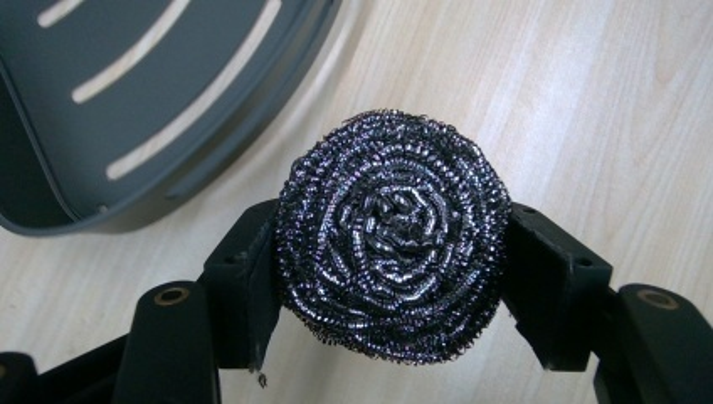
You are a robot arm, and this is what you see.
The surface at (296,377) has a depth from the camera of 17 cm.
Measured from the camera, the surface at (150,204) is 14 cm away.
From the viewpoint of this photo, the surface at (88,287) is 17 cm away.
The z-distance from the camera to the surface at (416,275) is 8 cm.
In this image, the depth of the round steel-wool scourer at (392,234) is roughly 8 cm.
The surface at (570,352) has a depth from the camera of 7 cm.
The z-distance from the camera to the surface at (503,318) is 17 cm.
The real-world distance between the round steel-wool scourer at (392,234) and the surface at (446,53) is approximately 13 cm.
